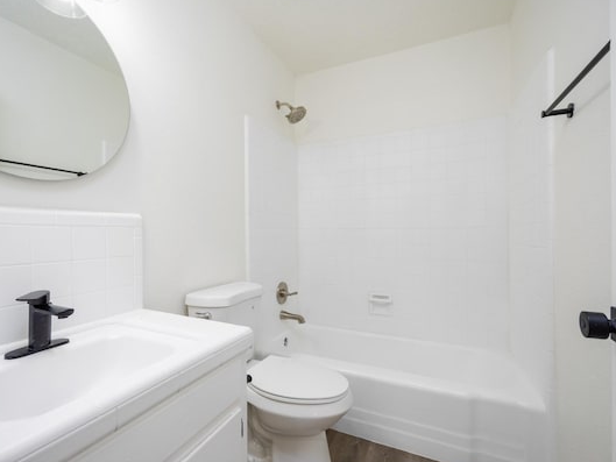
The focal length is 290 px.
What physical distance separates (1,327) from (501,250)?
2334 mm

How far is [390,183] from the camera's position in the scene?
215 centimetres

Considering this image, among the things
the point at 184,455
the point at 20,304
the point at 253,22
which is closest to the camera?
the point at 184,455

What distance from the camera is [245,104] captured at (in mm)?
1770

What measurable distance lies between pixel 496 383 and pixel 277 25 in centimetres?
252

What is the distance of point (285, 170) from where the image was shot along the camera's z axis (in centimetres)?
222

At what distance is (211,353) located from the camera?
2.23 ft

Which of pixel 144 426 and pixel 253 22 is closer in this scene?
pixel 144 426

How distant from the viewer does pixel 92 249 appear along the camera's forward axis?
2.93 ft

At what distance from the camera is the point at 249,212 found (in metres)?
1.76

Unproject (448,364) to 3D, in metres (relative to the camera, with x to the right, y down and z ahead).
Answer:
(0.91, 0.88, 1.93)

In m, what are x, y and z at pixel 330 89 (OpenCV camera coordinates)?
(0.17, -1.14, 2.34)

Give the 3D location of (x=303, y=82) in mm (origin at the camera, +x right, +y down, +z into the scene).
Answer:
(-52, -1244, 2414)

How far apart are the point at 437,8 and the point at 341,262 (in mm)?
1705

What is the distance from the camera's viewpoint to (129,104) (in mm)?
1069

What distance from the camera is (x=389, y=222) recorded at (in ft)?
7.06

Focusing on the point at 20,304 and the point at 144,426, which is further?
the point at 20,304

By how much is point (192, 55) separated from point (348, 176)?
1324mm

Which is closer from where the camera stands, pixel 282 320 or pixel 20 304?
pixel 20 304

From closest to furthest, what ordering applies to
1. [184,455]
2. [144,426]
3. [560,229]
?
[144,426]
[184,455]
[560,229]

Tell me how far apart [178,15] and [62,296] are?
131cm

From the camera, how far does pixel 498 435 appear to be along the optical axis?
137 centimetres

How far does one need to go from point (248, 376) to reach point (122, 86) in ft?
4.20
